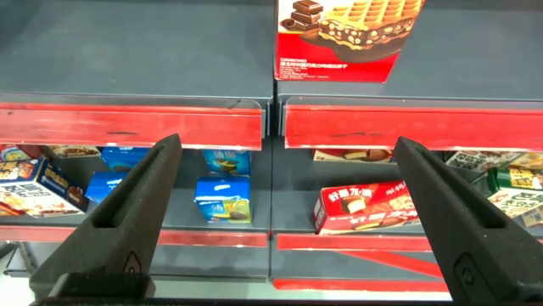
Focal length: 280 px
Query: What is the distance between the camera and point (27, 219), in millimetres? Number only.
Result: 575
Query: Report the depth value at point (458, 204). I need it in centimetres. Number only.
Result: 8.4
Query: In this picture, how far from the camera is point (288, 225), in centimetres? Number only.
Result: 58.4
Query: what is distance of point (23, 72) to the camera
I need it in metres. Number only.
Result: 0.251
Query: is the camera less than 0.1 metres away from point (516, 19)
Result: no
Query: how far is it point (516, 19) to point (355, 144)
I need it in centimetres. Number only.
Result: 22.7
